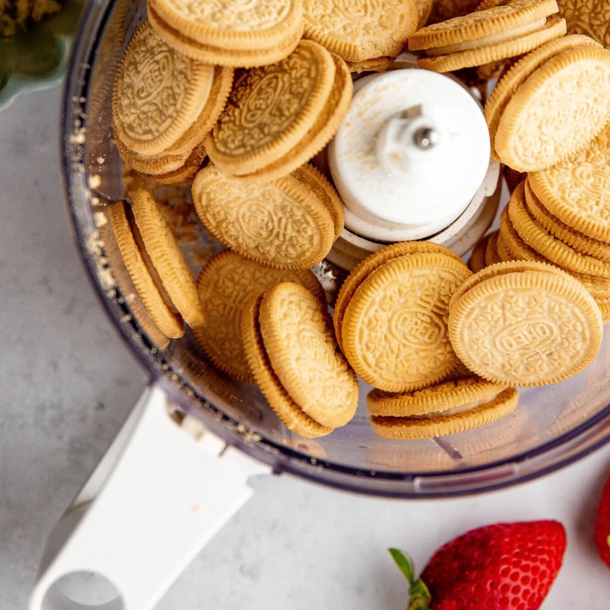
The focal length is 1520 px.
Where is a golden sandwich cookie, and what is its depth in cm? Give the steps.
Pixel: (525, 327)
Edge pixels: (448, 324), (601, 328)
Apparent size = sqrt((601 - 448)^2 + (328 - 324)^2) = 153 px
True size ≈ 4.2 cm
Distance from the camera = focal length * true size / apparent size = 1520 * 4.2 / 153 = 41.7 cm
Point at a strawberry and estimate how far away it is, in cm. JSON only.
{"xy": [478, 590], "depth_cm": 46.9}
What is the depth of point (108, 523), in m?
0.389
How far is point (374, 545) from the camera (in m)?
0.485
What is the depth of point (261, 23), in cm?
38.1
